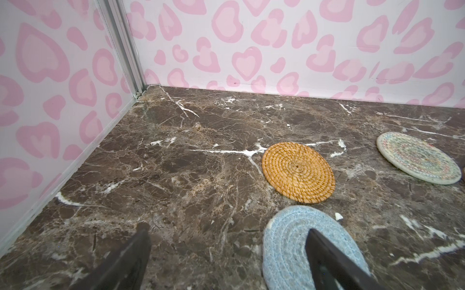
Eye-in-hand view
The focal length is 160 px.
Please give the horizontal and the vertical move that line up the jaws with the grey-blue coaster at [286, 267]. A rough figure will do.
That's 6 centimeters to the right and 9 centimeters down.

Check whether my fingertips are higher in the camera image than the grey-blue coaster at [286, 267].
Yes.

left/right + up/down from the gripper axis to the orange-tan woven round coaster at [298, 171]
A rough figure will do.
Aligning the claw with the orange-tan woven round coaster at [298, 171] in gripper coordinates takes 11 centimeters to the right and 6 centimeters down.

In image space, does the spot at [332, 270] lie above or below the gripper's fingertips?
In the photo, the spot at [332, 270] is below the gripper's fingertips.

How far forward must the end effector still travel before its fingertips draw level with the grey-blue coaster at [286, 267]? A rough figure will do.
Roughly 3 centimeters ahead of the tips.

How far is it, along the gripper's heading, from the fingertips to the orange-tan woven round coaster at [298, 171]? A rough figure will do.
It's 14 centimeters.

